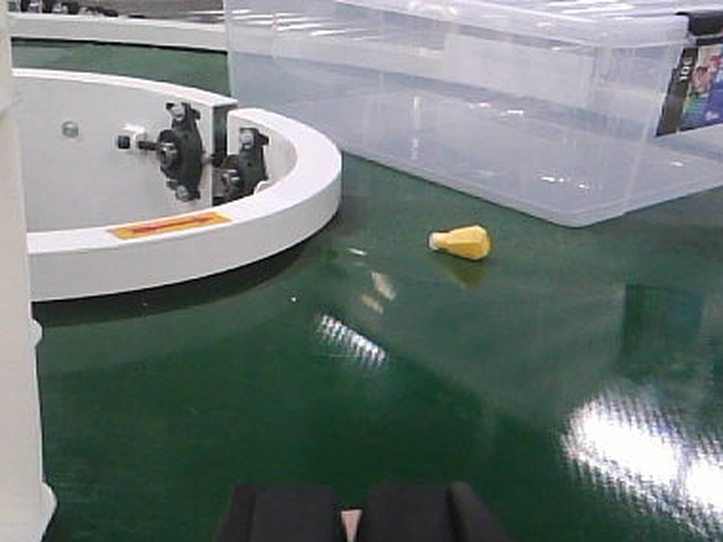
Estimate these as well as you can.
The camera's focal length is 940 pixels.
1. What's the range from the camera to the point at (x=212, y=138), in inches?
39.0 inches
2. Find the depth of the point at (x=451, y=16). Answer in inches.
33.1 inches
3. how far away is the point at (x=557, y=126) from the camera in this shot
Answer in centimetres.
79.6 centimetres
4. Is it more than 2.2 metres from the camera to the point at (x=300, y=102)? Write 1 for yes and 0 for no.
0
